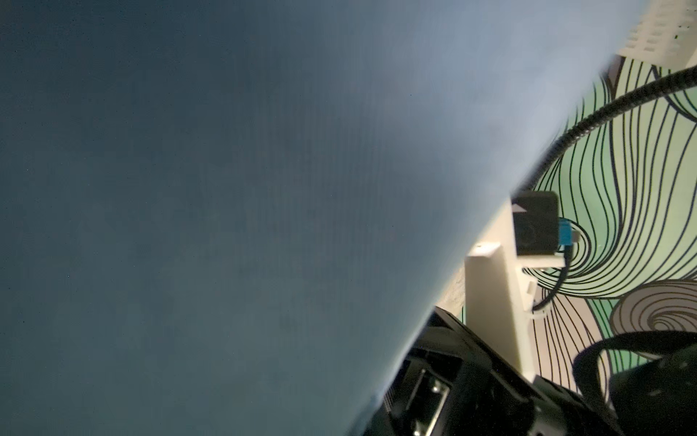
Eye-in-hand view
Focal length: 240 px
From the viewpoint of this photo, pixel x=382, y=421 is 6.7 cm away.
The nearer to the camera, of pixel x=435, y=415 and pixel x=545, y=362, is pixel x=435, y=415.
Measured point to point, pixel x=403, y=408 and pixel x=435, y=415 are 1.3 cm apart.
